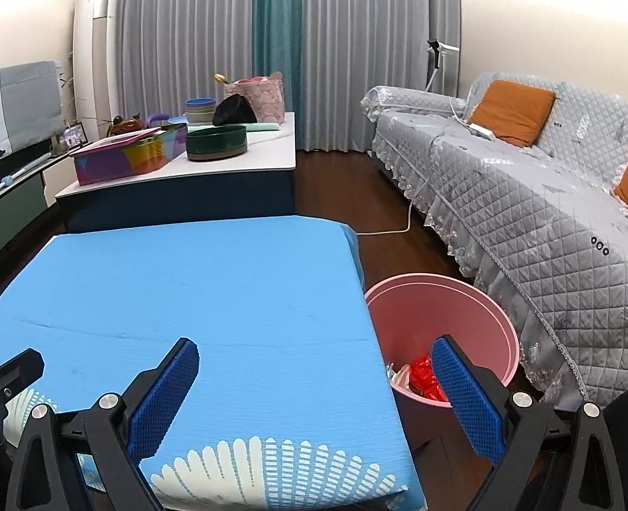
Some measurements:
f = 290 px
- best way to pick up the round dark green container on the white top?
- Grip it gently by its sides and keep it level in case there's something inside.
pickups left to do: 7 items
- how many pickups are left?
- 7 items
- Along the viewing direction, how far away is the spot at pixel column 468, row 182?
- ~75.7cm
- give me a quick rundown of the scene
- It's a living room with a cloth-covered table in front and a bin beside it. A sofa with cushions runs along the right, and a white-topped surface holding baskets and containers sits further back. Curtains cover the far side of the room.
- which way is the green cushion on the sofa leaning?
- The cushion leaning against the sofa back is orange, not green.
